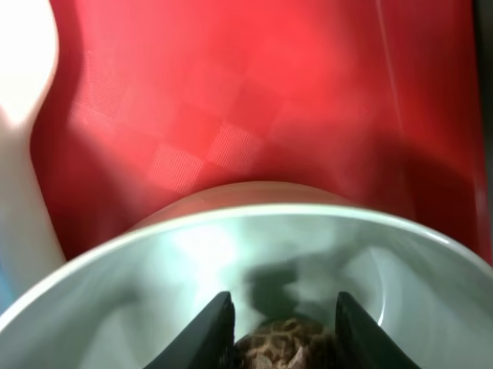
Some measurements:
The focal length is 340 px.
Query: If the camera image were mistakenly flipped horizontally, would the white spoon near (4, 30) appear to the right or left of the gripper?
Result: Right.
Query: If this photo were printed as a transparency, would the white spoon near (4, 30) appear on the left or right when viewed face-up?
Result: Left.
